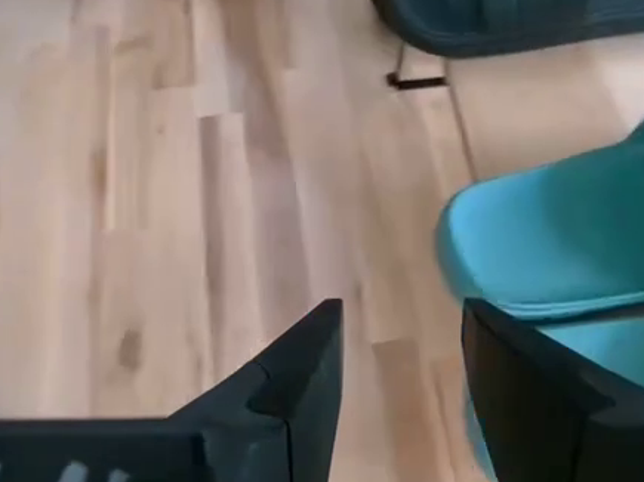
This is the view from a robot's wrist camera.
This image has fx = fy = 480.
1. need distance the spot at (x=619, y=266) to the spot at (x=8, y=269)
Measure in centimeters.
Best guess: 46.6cm.
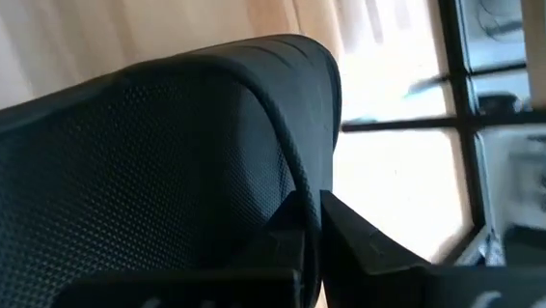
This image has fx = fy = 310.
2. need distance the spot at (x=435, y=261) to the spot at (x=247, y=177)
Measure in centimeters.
Best guess: 35.4cm.
